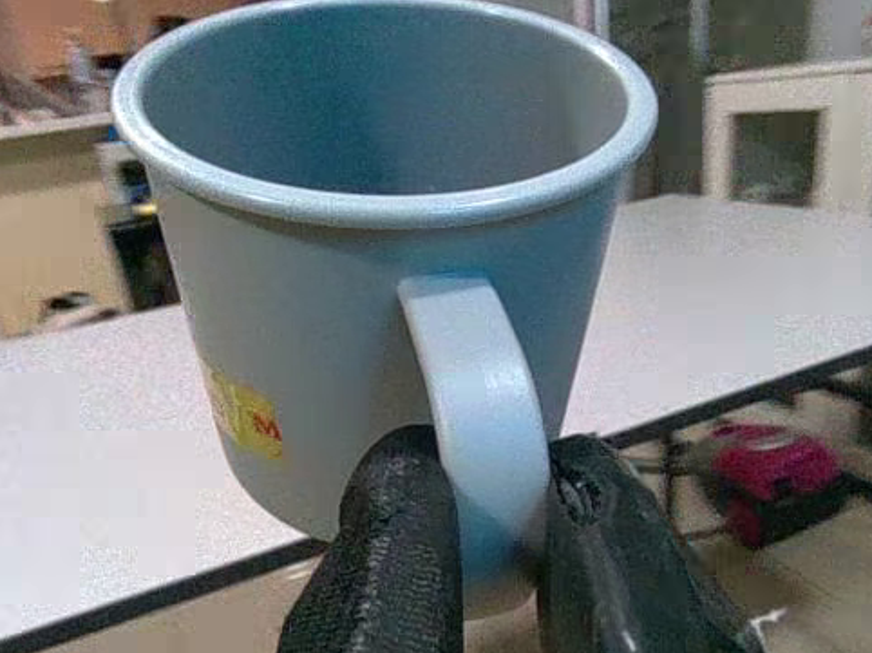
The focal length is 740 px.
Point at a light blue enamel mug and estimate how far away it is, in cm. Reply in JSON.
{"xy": [384, 170], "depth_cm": 15.2}
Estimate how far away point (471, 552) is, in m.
0.081
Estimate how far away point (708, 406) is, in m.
0.491
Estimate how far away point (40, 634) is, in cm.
36.6
